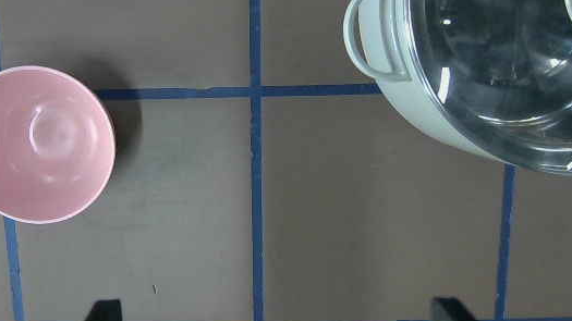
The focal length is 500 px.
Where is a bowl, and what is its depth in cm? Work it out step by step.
Position in the image: (33, 133)
Edge pixels: (35, 66), (35, 222)
Apparent size = 222 − 66 = 156 px
Physical size ≈ 13.3 cm
Distance from the camera = focal length × physical size ÷ apparent size = 500 × 13.3 ÷ 156 = 42.6 cm
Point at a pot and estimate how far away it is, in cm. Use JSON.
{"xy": [466, 0], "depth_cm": 40.8}
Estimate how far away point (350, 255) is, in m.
0.492
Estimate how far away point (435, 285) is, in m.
0.495
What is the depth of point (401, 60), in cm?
35.4
